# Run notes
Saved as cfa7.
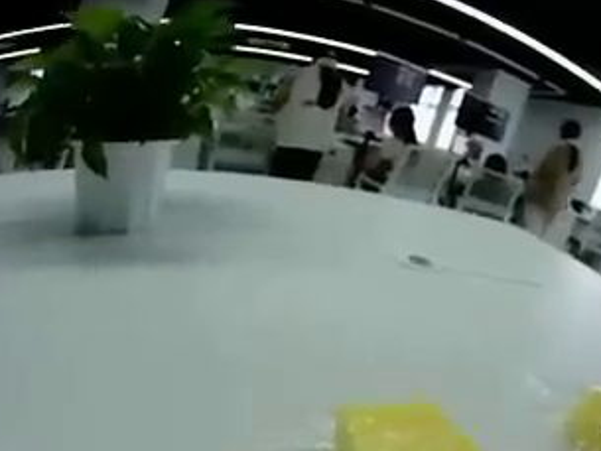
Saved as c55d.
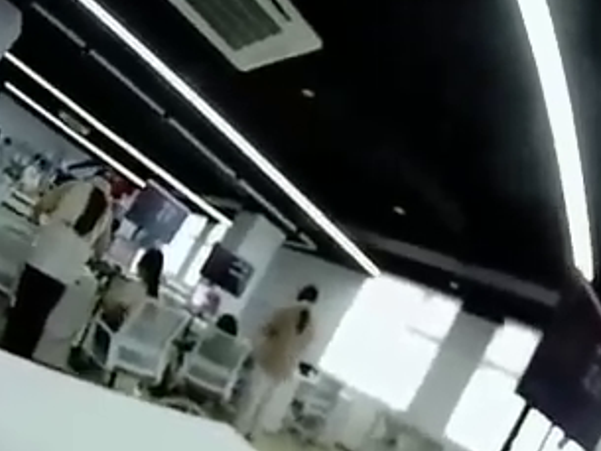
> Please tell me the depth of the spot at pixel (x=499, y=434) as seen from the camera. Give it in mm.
I'd estimate 3735 mm.
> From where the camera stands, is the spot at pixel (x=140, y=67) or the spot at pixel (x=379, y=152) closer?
Going with the spot at pixel (x=379, y=152).
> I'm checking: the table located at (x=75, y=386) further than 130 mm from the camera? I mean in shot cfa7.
yes
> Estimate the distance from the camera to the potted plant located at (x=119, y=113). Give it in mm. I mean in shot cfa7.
About 489 mm.
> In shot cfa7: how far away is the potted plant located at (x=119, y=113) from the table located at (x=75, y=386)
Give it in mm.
My estimate is 350 mm.
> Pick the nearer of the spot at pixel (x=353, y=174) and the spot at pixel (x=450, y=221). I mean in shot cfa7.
Closer: the spot at pixel (x=450, y=221)
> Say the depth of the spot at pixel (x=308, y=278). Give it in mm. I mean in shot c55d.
Looks like 6495 mm.
